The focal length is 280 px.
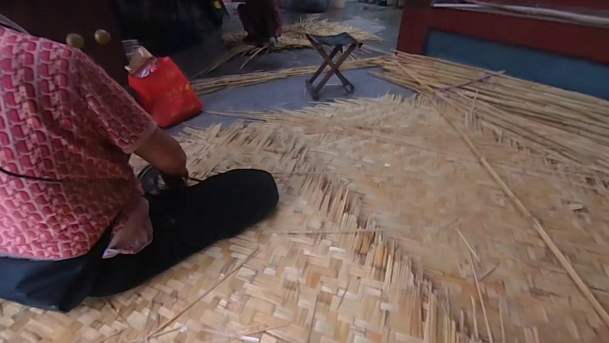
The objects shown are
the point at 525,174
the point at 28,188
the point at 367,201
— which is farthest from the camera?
the point at 525,174

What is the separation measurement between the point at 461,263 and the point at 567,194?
0.578m

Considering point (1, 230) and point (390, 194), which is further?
point (390, 194)

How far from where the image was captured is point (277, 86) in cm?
199.8

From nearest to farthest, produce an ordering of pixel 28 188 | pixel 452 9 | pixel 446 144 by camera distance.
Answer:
pixel 28 188 → pixel 446 144 → pixel 452 9

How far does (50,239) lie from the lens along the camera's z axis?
1.734 feet

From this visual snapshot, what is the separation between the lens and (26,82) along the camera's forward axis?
439 mm

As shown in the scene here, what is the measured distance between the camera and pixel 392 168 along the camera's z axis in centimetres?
111.6

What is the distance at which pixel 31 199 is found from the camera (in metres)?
0.478

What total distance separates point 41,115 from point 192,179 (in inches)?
23.40

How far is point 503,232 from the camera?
0.851 meters

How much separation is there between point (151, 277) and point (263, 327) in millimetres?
341

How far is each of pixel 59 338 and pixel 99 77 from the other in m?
0.565

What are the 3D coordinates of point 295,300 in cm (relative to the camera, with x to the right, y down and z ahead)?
(-2.2, 30.8, 66.5)

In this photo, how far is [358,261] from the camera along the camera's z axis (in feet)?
2.396

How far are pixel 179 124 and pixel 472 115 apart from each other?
153.7 centimetres

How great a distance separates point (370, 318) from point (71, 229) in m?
0.635

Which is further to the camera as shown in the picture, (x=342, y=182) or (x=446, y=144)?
(x=446, y=144)

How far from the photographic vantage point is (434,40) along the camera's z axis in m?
2.021

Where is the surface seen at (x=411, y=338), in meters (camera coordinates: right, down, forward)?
(0.222, 0.346, 0.579)

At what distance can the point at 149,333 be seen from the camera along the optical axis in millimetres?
621

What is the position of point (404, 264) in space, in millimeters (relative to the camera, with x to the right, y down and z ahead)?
(251, 235, 705)

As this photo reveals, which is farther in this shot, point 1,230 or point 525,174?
point 525,174
